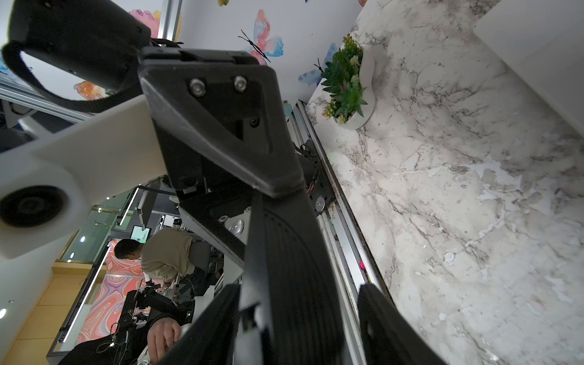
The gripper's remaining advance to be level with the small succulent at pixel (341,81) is 347 mm.
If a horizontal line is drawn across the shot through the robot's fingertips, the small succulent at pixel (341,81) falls above it.
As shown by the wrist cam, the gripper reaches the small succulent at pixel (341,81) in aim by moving up.
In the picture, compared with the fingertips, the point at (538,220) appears higher.
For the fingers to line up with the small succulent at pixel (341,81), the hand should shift 85 mm right.
